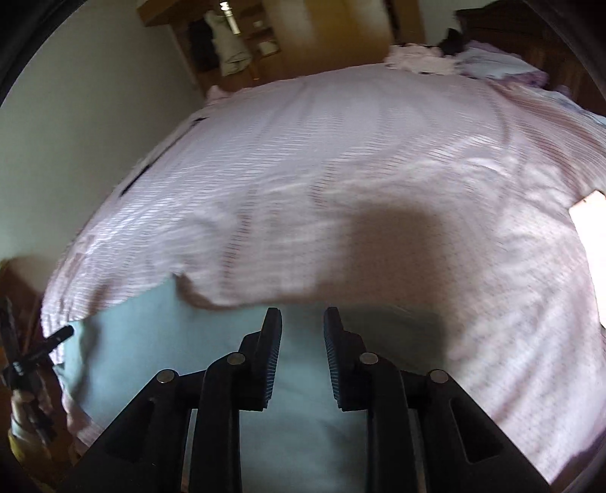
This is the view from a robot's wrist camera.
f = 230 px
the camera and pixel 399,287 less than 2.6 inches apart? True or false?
false
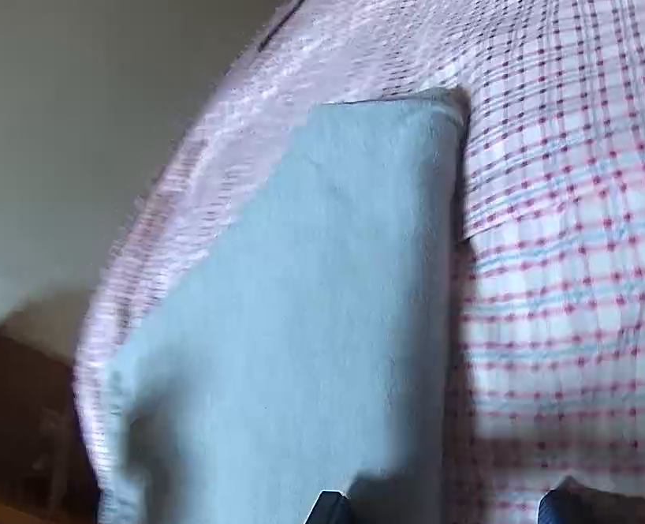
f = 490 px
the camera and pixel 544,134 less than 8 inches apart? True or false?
true
